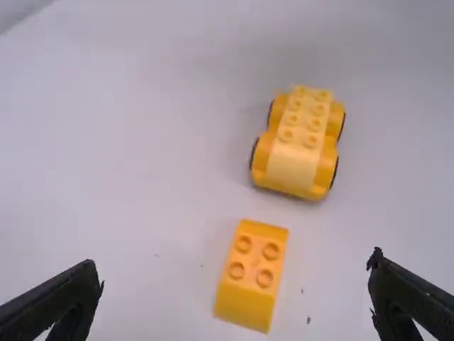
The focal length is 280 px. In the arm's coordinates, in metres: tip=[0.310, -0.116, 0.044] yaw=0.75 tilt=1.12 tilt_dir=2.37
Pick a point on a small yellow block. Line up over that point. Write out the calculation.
Small yellow block: pixel (252, 273)
Going straight down, the gripper lands at: (247, 313)
Offset right in the image ≈ 0.004 m
Offset up in the image ≈ 0.019 m
Image right, in the arm's axes = (cos(yaw), sin(yaw)) = (cos(0.75), sin(0.75)) = (0.732, 0.682)
Image up, in the arm's axes = (-sin(yaw), cos(yaw)) = (-0.682, 0.732)
Move = offset right · image right + offset up · image up = 0.004 · (0.732, 0.682) + 0.019 · (-0.682, 0.732) = (-0.010, 0.017) m
New position = tip + move = (0.310, -0.116) + (-0.010, 0.017) = (0.300, -0.099) m
Length of the move = √((-0.010)² + 0.017²) = 0.01972 m
Lined up to begin with (within 0.02 m)? 0.01972 < 0.02, so yes
